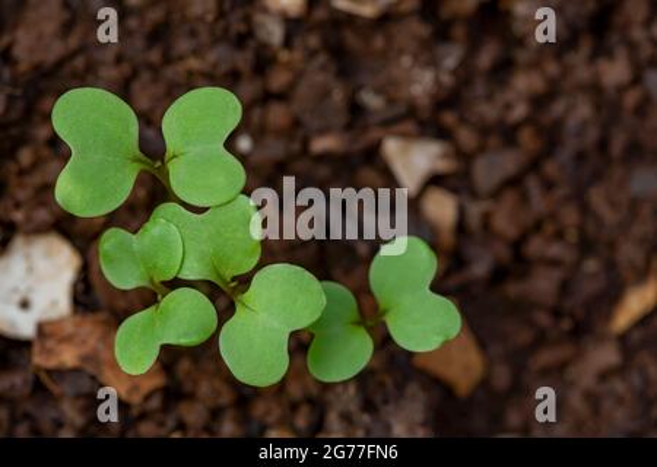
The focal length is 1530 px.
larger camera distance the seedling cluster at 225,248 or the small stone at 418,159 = The small stone.
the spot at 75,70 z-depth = 187 millimeters.
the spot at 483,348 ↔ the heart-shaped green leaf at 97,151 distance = 60 millimeters.
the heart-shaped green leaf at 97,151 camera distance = 159 millimeters.
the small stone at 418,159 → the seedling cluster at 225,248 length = 42 millimeters.
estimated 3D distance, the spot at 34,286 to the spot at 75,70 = 27 millimeters.
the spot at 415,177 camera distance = 194 millimeters.
